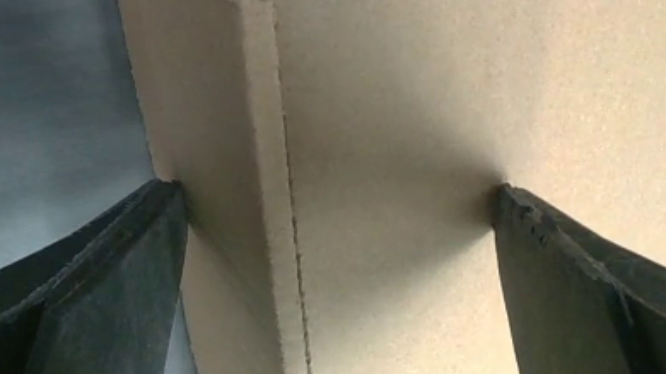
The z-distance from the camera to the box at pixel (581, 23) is 14 cm.
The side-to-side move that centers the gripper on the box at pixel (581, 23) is 5 cm right.
